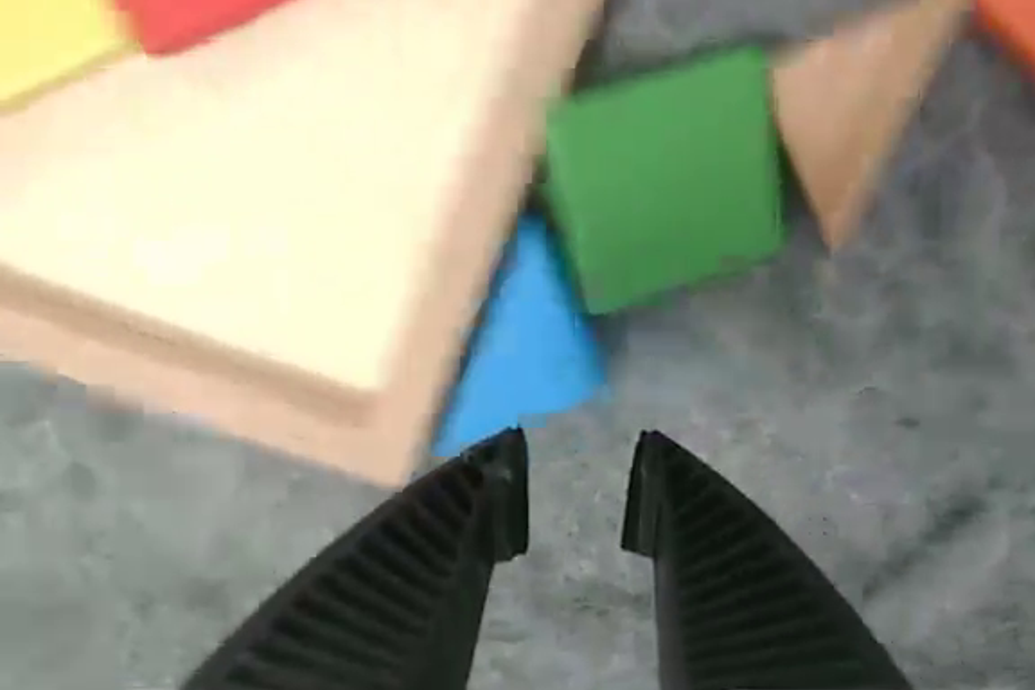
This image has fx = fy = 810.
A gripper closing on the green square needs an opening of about 3.7cm.
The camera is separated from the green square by 13.2cm.
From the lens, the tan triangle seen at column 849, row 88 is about 12.8cm away.
